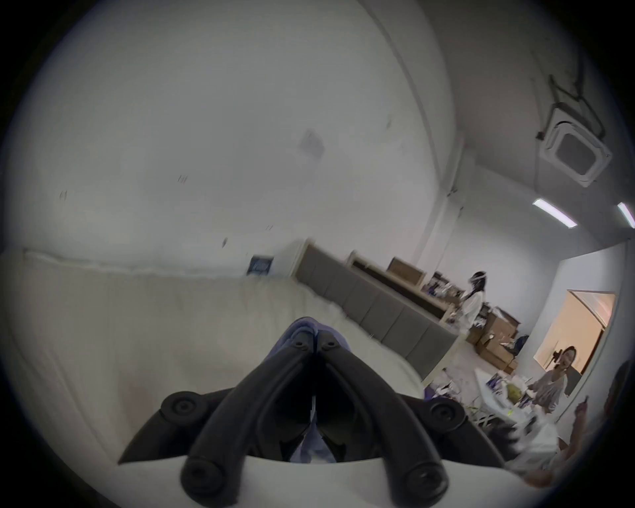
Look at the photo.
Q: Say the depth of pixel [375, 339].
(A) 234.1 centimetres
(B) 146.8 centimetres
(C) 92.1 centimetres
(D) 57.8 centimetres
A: C
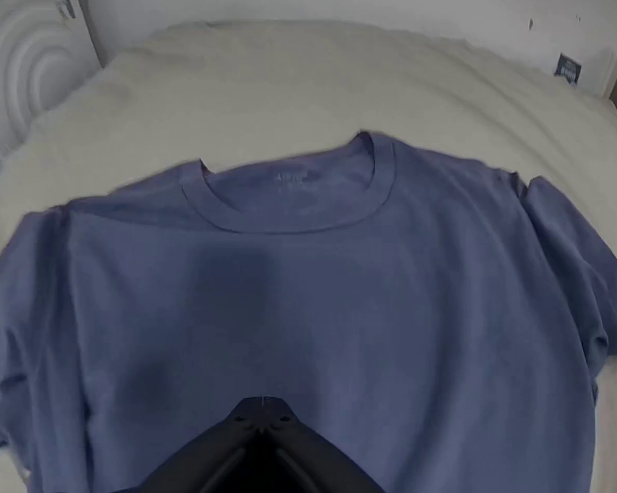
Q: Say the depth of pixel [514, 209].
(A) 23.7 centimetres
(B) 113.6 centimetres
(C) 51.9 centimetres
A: A
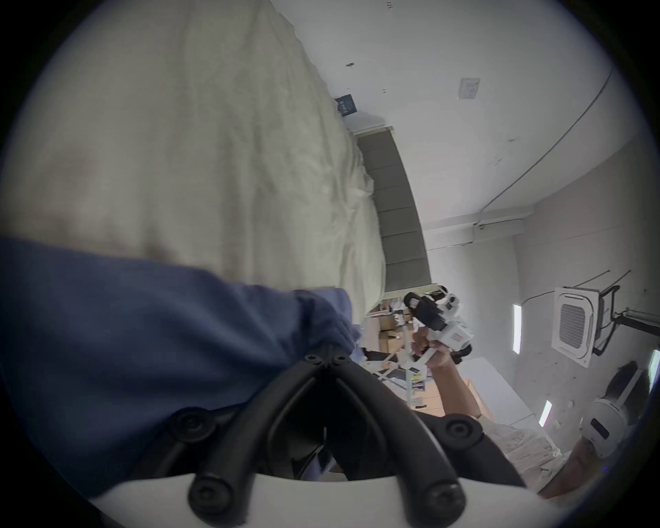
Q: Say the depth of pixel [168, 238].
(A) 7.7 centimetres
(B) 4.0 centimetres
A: A
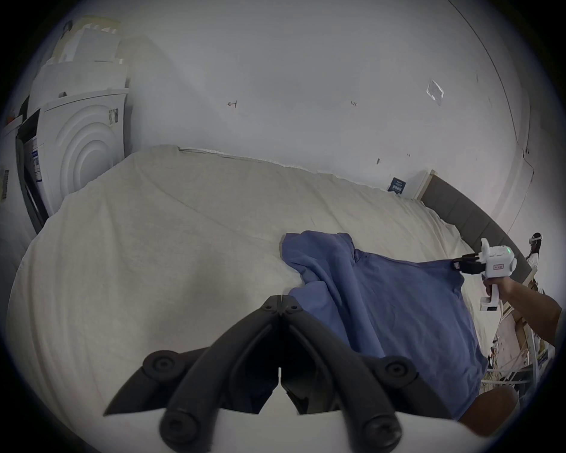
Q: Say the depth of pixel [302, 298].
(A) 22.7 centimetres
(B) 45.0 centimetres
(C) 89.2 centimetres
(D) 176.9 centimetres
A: A
